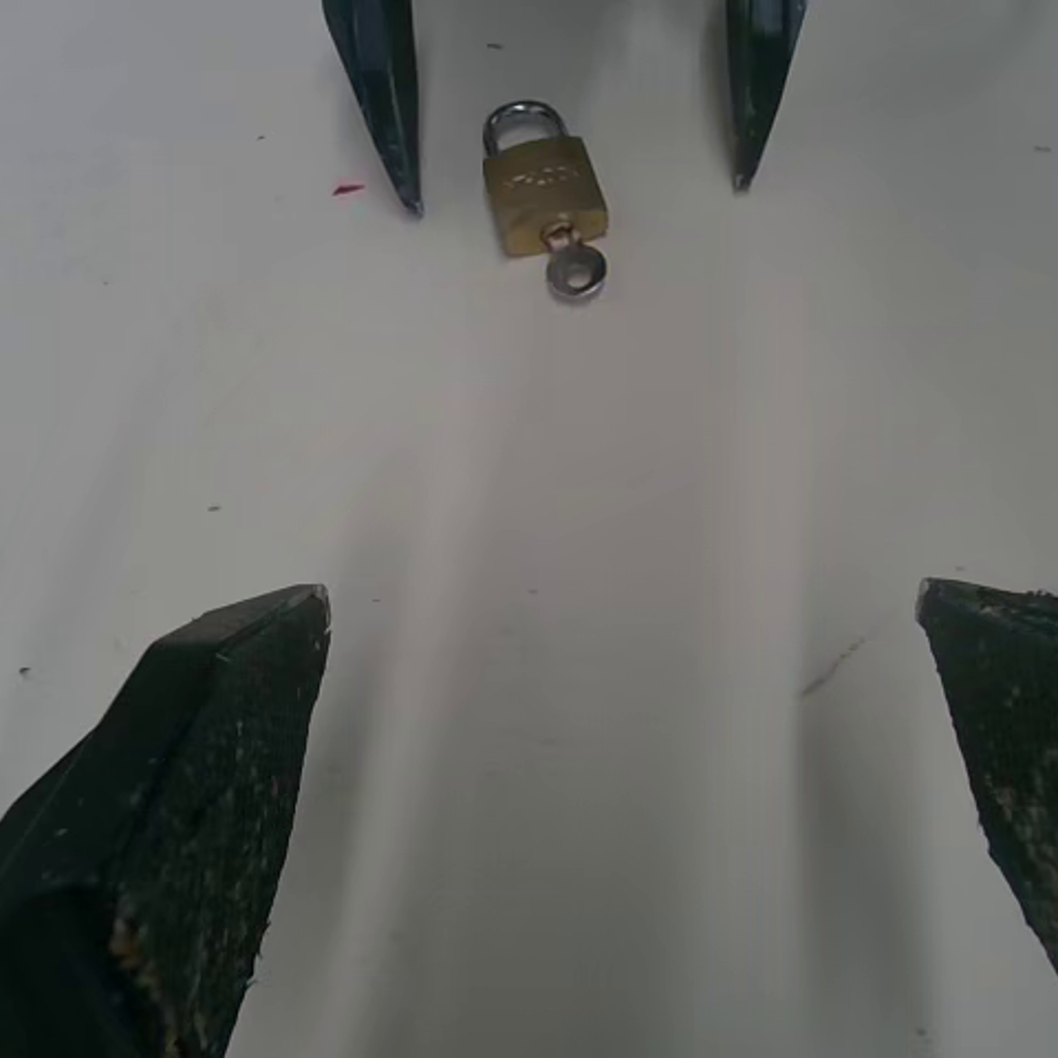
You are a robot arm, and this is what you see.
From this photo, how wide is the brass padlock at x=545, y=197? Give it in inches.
approximately 0.9 inches
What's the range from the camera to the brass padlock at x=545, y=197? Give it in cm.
approximately 17.8 centimeters
